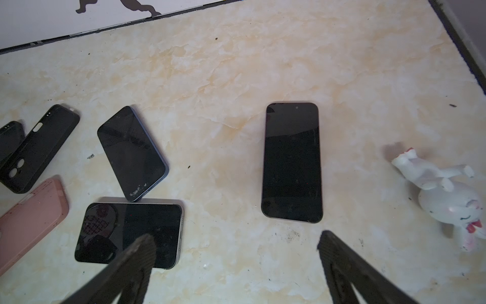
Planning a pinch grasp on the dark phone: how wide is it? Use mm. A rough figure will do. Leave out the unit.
70
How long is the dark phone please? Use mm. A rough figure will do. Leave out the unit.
146
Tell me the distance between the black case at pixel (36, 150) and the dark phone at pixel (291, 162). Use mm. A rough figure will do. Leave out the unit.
444
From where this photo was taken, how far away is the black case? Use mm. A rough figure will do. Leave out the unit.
309
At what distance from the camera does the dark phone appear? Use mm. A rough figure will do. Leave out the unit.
218
